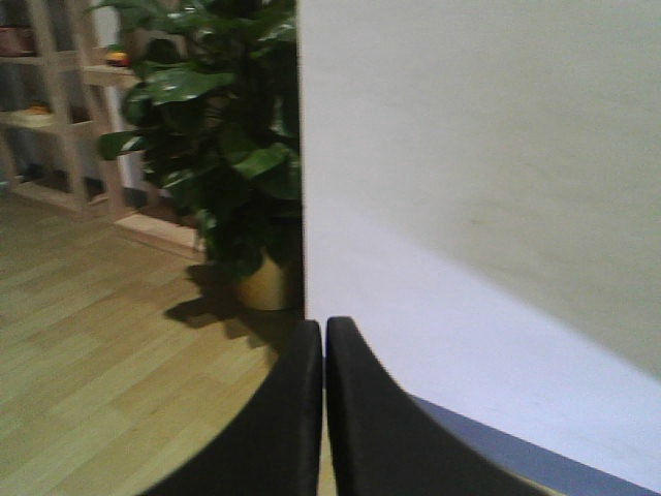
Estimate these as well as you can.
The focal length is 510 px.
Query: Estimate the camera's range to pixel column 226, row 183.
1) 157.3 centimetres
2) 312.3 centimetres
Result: 1
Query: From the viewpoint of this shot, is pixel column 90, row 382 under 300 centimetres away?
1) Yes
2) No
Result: 1
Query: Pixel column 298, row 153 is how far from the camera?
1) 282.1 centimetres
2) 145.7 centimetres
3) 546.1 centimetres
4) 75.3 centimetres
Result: 2
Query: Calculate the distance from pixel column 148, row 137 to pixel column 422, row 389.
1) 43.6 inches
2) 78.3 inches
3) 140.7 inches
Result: 1
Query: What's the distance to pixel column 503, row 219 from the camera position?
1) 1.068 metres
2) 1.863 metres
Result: 1
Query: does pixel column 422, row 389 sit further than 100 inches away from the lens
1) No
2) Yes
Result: 1
